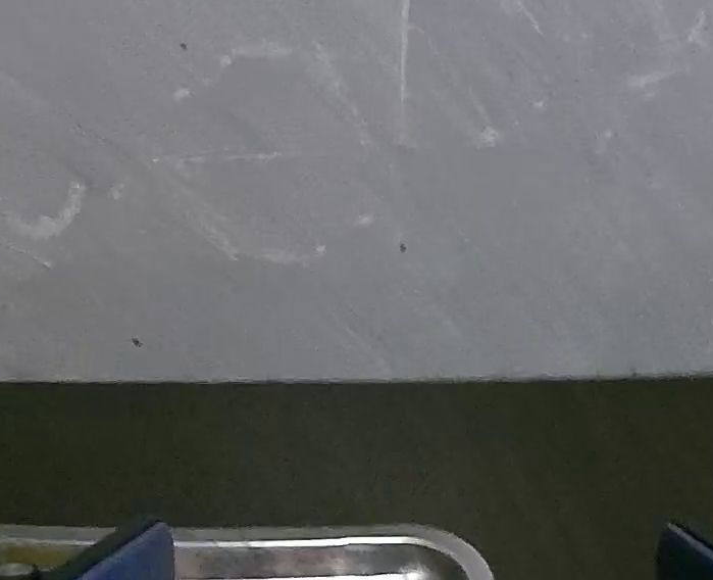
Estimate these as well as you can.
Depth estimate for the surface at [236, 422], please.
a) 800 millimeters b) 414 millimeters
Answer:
b)
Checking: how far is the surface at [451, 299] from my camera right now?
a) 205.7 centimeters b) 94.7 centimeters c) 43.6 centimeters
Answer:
c)
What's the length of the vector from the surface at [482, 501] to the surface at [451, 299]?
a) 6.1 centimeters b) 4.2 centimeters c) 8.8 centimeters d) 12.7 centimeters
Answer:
d)
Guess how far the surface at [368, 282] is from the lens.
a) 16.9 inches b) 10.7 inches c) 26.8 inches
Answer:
a)
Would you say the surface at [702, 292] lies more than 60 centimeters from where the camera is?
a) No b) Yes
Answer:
a)
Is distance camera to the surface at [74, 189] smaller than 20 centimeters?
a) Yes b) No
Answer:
b)
